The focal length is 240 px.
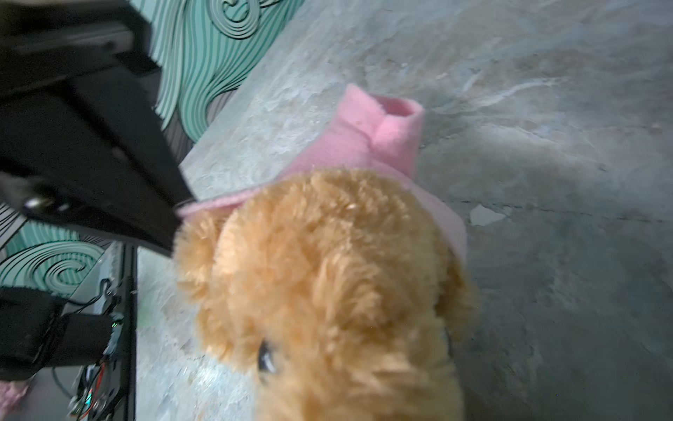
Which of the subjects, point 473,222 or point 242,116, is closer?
point 473,222

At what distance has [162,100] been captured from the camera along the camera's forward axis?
50.5cm

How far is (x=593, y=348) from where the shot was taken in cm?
11.6

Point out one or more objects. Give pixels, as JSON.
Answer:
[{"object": "sleeve", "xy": [397, 109]}]

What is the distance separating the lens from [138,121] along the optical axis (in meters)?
0.091

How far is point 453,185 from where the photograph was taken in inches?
7.26

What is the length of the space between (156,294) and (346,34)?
0.472 m

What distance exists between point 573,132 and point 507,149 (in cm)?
3.7

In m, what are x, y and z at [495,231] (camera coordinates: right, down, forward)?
(0.099, 0.015, 0.157)

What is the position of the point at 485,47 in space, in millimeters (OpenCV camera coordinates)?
(129, -138, 220)

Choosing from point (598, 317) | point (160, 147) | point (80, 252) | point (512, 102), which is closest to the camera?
point (160, 147)

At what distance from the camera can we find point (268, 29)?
547 millimetres

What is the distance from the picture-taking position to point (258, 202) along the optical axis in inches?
2.76

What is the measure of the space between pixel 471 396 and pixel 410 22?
353mm

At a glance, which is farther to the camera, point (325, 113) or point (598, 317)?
point (325, 113)

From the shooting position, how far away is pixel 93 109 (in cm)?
8.1

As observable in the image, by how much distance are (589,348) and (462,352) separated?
0.192ft

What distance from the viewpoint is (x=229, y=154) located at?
16.42 inches
